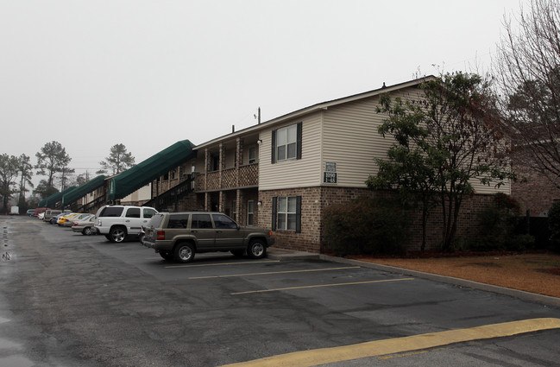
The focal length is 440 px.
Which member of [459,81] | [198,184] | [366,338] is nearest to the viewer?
[366,338]

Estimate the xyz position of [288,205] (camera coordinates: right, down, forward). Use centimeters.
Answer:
(37, 96, 1900)

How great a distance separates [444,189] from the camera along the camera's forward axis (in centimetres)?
1745

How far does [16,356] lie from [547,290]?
996 cm

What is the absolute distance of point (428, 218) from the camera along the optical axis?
61.7 ft

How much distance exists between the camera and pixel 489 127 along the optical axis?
1373 centimetres

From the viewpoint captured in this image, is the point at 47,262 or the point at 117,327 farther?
the point at 47,262

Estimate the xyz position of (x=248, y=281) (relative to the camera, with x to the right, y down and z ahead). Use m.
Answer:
(-0.80, 2.45, 11.16)

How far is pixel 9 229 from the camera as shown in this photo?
122ft

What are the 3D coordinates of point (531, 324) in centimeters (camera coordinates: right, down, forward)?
(413, 230, 727)

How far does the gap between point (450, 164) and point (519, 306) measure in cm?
847

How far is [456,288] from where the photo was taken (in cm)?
1057

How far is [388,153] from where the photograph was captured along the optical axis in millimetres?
16125

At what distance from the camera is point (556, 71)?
36.8 feet

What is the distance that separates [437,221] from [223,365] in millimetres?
15795

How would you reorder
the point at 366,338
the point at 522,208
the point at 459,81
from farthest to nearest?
the point at 522,208 → the point at 459,81 → the point at 366,338

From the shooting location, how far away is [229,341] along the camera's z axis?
6051mm

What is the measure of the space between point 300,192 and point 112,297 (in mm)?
10192

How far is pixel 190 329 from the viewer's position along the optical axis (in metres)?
6.64

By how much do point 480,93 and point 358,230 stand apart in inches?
251

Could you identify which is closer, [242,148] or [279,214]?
[279,214]

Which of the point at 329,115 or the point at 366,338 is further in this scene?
the point at 329,115

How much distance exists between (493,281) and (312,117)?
31.0ft
